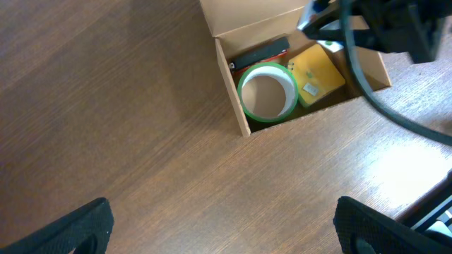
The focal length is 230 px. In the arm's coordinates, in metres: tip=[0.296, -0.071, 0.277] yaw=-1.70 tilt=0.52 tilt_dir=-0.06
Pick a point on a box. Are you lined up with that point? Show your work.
Box: at (247, 22)
Spot straight below the gripper: (232, 158)
Offset right in the picture ≈ 0.019 m
Offset up in the picture ≈ 0.183 m
Picture right, in the arm's axes = (cos(yaw), sin(yaw)) = (cos(-1.70), sin(-1.70)) = (-0.129, -0.992)
Picture up, in the arm's axes = (-sin(yaw), cos(yaw)) = (0.992, -0.129)
Move = offset right * picture right + offset up * picture up = 0.019 * (-0.129, -0.992) + 0.183 * (0.992, -0.129) = (0.179, -0.042) m
Target = tip + move = (0.296, -0.071) + (0.179, -0.042) = (0.475, -0.113) m
Length of the move = sqrt(0.179^2 + (-0.042)^2) = 0.184 m
Lined up (within 0.02 m)? 0.184 >= 0.02, so no
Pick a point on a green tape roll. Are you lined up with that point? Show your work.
Green tape roll: at (270, 70)
Spot straight below the gripper: (232, 158)
Offset right in the picture ≈ 0.059 m
Offset up in the picture ≈ 0.139 m
Picture right, in the arm's axes = (cos(yaw), sin(yaw)) = (cos(-1.70), sin(-1.70)) = (-0.129, -0.992)
Picture up, in the arm's axes = (-sin(yaw), cos(yaw)) = (0.992, -0.129)
Move = offset right * picture right + offset up * picture up = 0.059 * (-0.129, -0.992) + 0.139 * (0.992, -0.129) = (0.130, -0.076) m
Target = tip + move = (0.296, -0.071) + (0.130, -0.076) = (0.426, -0.147) m
Length of the move = sqrt(0.130^2 + (-0.076)^2) = 0.151 m
Lined up (within 0.02 m)? 0.151 >= 0.02, so no
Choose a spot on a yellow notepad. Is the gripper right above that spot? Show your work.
Yellow notepad: at (319, 78)
Spot straight below the gripper: (232, 158)
Offset right in the picture ≈ 0.137 m
Offset up in the picture ≈ 0.130 m
Picture right, in the arm's axes = (cos(yaw), sin(yaw)) = (cos(-1.70), sin(-1.70)) = (-0.129, -0.992)
Picture up, in the arm's axes = (-sin(yaw), cos(yaw)) = (0.992, -0.129)
Move = offset right * picture right + offset up * picture up = 0.137 * (-0.129, -0.992) + 0.130 * (0.992, -0.129) = (0.111, -0.153) m
Target = tip + move = (0.296, -0.071) + (0.111, -0.153) = (0.407, -0.224) m
Length of the move = sqrt(0.111^2 + (-0.153)^2) = 0.189 m
Lined up (within 0.02 m)? 0.189 >= 0.02, so no
